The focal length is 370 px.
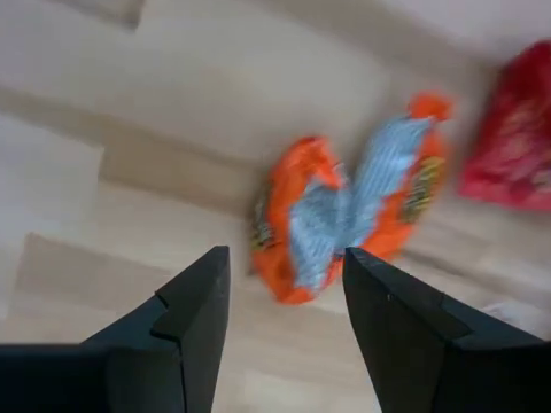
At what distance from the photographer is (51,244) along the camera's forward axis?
15.1 cm

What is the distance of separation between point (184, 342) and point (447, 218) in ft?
0.50

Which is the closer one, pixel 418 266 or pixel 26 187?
pixel 26 187

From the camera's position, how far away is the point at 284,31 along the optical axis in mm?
140

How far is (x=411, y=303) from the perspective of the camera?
0.233ft

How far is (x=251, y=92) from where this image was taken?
0.14m

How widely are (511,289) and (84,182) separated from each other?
21.5cm

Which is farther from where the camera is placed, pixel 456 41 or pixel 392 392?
pixel 456 41

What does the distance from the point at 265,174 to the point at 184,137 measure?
0.120 ft

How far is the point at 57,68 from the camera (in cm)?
13.1

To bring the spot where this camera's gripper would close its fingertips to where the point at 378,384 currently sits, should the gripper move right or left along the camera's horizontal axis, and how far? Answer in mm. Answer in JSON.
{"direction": "right", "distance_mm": 17}

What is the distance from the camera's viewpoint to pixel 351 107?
15.4cm

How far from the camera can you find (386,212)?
0.509ft

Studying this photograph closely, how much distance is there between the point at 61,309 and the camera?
6.32 inches

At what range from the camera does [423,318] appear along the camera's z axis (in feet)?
0.22

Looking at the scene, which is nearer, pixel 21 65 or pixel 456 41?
pixel 21 65

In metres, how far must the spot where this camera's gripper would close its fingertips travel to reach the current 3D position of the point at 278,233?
0.04

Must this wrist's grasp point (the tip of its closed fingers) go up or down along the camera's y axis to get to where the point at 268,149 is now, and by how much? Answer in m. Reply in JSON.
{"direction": "up", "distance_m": 0.041}

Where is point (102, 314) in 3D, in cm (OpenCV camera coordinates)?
(-7.8, 4.9, 16.5)

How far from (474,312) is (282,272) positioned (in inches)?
3.69

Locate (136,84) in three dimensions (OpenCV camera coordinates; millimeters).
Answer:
(-52, -46, 137)

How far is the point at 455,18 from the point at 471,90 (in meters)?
0.03

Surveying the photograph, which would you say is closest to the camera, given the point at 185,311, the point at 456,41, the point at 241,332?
the point at 185,311

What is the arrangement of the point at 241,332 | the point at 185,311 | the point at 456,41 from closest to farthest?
the point at 185,311
the point at 456,41
the point at 241,332

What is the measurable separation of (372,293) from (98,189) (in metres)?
0.12

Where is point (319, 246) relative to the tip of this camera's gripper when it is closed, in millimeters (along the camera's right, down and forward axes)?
(11, -2, 44)

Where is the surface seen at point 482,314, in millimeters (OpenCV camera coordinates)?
(37, 19, 67)
